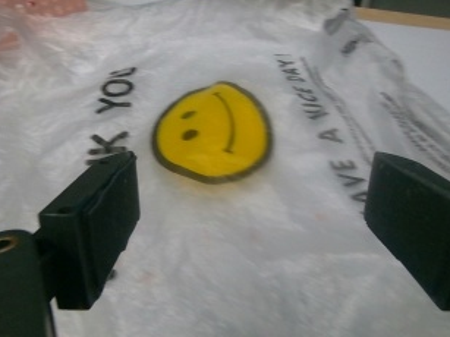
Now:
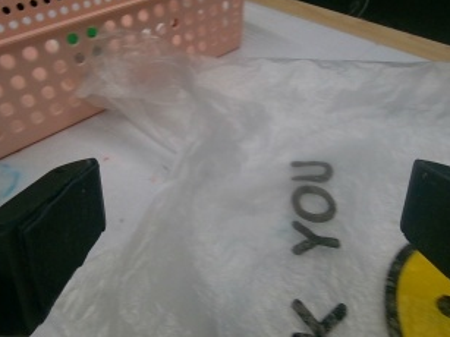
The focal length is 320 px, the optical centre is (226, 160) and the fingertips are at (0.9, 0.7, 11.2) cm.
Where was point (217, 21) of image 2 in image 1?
out of view
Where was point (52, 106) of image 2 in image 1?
out of view
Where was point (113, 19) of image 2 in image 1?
out of view
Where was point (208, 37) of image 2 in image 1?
[52, 6]
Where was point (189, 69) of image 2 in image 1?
[26, 22]
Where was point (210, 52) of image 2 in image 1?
[56, 18]
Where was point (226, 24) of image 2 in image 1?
out of view
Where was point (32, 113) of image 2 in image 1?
out of view
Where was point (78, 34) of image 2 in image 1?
out of view
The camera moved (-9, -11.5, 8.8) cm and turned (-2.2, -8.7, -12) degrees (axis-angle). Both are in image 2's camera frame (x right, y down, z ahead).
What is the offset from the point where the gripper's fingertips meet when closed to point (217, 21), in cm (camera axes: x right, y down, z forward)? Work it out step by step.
In image 1: out of view, so can't triangulate
Depth by eye ≈ 31.0 cm
Right of the camera = (x - centre x) * depth / focal length = (217 - 226) * 31.0 / 320 = -0.9 cm
Down from the camera = (y - centre y) * depth / focal length = (21 - 160) * 31.0 / 320 = -13.5 cm
From the fingertips = (right, down, depth) - fingertips = (-0.9, -13.5, 31.0) - (0.9, 0.7, 11.2) = (-1.8, -14.2, 19.8) cm
Would closing now pinch that exact spot? no
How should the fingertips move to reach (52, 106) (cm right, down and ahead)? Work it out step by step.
In image 1: out of view, so can't triangulate
Depth by eye ≈ 24.1 cm
Right of the camera ≈ -13.3 cm
Down from the camera ≈ -4.1 cm
From the fingertips = (right, down, depth) - fingertips = (-13.3, -4.1, 24.1) - (0.9, 0.7, 11.2) = (-14.2, -4.8, 12.9) cm
Would closing now pinch that exact spot? no
